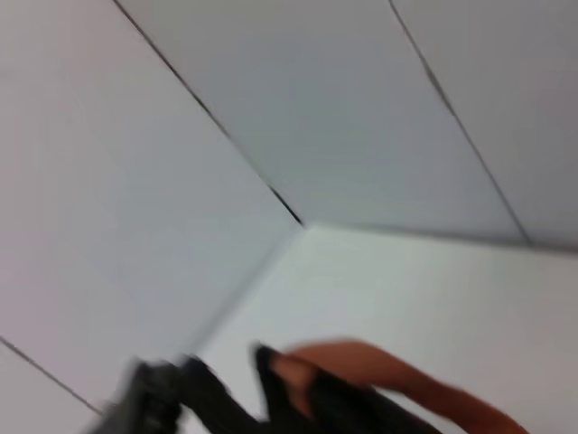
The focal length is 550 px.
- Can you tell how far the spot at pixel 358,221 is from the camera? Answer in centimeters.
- 73.7 centimeters
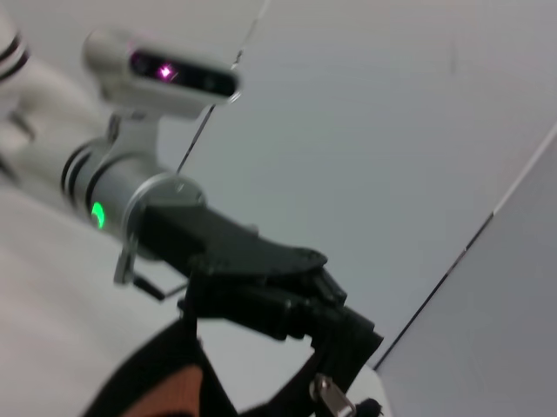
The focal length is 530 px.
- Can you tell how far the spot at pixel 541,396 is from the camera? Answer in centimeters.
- 50.4 centimeters
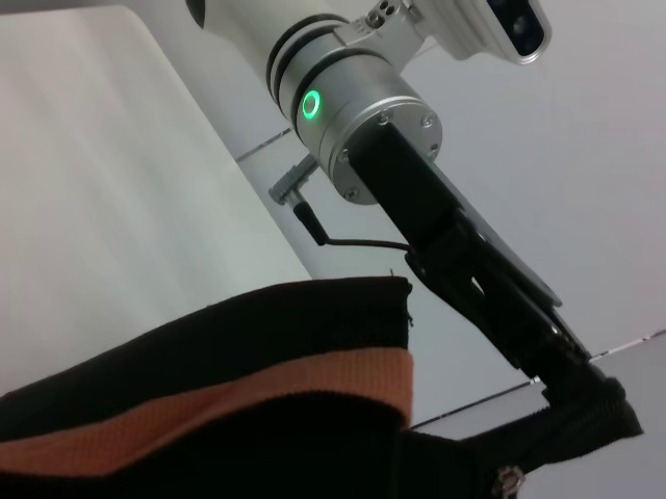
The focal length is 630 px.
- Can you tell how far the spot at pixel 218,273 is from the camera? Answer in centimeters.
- 53.3 centimeters
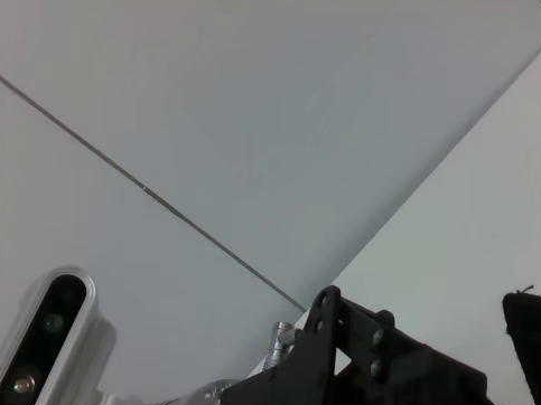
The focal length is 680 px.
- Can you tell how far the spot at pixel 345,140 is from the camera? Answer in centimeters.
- 66.1 centimeters
